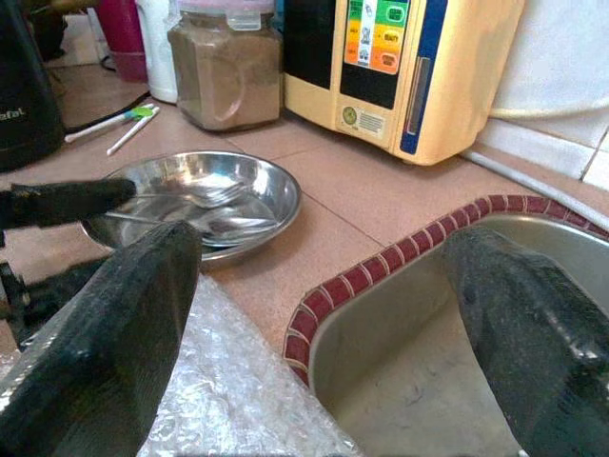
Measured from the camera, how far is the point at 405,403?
353mm

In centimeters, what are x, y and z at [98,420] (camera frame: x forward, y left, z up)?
(5.5, 3.0, -2.9)

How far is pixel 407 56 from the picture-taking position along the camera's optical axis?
1.090 feet

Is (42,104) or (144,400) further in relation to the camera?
(42,104)

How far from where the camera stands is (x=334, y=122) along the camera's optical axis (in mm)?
425

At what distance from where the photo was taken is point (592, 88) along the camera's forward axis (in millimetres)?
367

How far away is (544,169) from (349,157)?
216mm

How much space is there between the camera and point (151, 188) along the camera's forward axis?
0.319 m

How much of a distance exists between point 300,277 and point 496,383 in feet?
0.629

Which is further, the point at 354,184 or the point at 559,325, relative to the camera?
the point at 354,184

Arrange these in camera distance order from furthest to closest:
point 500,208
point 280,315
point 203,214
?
point 500,208
point 203,214
point 280,315

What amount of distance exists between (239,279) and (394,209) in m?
0.158

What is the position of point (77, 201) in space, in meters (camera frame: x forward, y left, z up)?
(0.232, 0.137, 0.014)

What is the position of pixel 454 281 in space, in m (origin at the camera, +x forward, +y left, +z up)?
(0.095, -0.039, -0.015)

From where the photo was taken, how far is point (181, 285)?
8.5cm

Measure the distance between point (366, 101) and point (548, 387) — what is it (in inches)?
13.85

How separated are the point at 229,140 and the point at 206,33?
11.5 cm

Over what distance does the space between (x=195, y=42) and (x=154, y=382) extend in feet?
1.332

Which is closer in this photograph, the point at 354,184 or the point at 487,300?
the point at 487,300

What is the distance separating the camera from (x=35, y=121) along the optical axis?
370 millimetres

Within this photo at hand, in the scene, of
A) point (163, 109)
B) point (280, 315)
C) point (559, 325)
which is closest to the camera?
point (559, 325)

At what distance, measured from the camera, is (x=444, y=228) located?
0.326 m

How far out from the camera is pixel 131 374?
0.199ft
